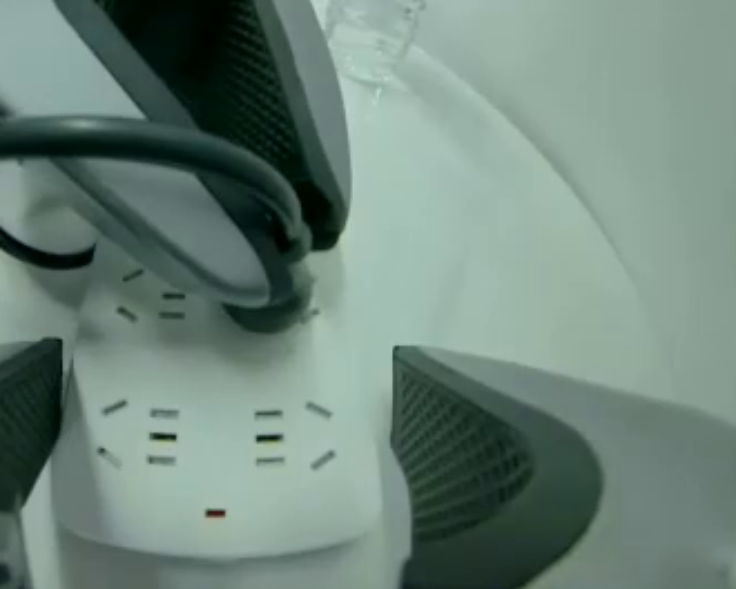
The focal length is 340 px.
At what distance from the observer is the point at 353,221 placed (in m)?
0.171

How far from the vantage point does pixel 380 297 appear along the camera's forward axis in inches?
6.33

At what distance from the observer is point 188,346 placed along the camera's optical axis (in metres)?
0.099

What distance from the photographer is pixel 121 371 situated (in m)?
0.089

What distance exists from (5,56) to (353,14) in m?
0.223

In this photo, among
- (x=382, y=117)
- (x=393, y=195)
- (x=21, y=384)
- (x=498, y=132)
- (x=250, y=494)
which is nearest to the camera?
(x=21, y=384)

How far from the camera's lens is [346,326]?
122mm

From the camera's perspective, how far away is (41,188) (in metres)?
0.112

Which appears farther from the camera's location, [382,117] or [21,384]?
[382,117]

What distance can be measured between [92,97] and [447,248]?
0.561ft

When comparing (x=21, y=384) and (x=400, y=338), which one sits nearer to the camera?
(x=21, y=384)

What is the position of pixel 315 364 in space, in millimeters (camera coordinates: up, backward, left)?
(-23, -112, 16)

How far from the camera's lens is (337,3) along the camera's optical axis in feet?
0.598

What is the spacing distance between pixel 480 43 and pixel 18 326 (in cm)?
38.7

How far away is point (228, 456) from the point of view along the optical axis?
9.4 cm

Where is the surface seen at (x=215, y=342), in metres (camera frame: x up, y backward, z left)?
(-0.017, -0.102, 0.047)

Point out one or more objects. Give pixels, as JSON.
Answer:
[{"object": "white power strip", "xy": [208, 500]}]

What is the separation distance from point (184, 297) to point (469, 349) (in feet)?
0.412
